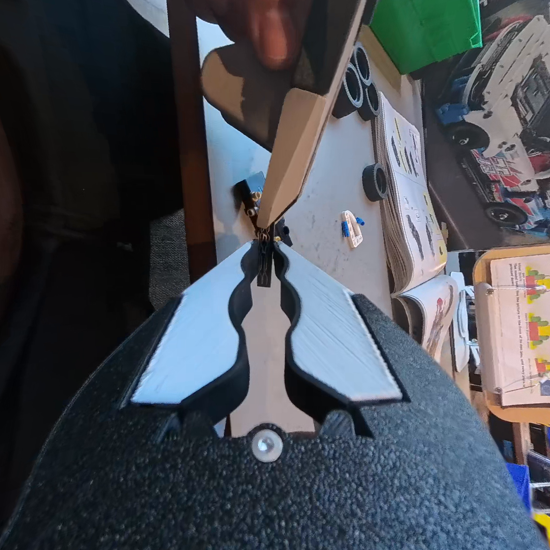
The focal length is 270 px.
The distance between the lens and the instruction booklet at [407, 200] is 360 mm.
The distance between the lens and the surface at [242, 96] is 118 mm.
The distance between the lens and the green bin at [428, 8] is 325 mm.
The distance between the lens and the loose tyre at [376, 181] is 309 mm.
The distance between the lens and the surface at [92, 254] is 196 mm.
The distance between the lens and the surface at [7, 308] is 151 mm.
